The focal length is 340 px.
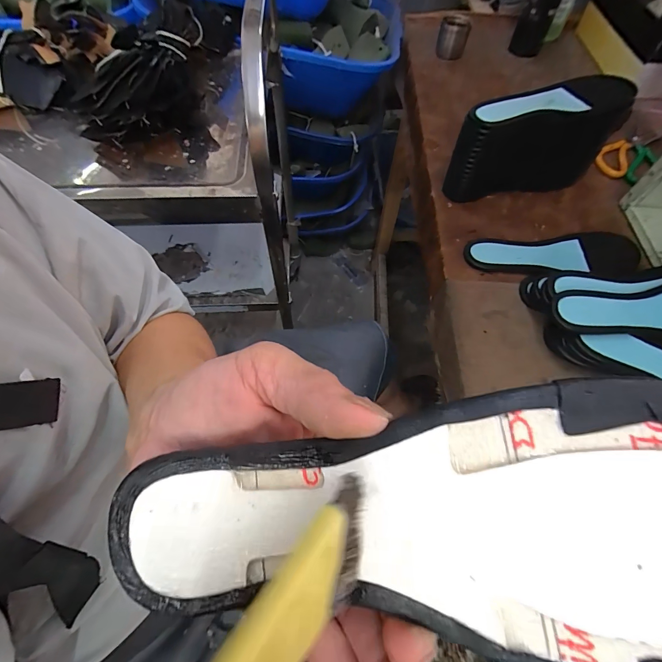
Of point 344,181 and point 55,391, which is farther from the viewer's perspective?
point 344,181

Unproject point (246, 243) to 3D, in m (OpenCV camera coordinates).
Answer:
(-0.198, -0.207, 0.807)

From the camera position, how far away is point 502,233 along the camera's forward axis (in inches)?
20.09

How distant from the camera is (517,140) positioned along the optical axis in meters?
0.465

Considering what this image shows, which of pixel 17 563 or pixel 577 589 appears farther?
pixel 17 563

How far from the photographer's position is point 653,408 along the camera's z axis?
3.85 inches

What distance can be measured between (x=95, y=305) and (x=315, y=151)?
93.2 centimetres

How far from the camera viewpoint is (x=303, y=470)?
0.121 metres

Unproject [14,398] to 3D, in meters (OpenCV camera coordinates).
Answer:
(-0.172, 0.036, 0.187)

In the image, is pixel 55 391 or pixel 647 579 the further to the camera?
pixel 55 391

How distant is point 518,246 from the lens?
479 millimetres

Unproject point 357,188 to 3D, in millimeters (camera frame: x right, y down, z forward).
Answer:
(79, -436, 1043)

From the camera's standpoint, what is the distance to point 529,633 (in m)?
0.096

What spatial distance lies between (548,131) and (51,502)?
2.144ft

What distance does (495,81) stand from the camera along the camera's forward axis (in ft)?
2.199

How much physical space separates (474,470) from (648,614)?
0.051 metres

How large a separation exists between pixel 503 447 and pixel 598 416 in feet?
0.090

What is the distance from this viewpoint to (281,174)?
957 millimetres

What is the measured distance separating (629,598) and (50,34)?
0.929m

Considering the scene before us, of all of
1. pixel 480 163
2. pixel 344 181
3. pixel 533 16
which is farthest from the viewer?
pixel 344 181

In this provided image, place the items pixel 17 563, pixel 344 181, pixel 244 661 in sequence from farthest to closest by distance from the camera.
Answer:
pixel 344 181 → pixel 17 563 → pixel 244 661

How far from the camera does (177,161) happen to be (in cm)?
53.4
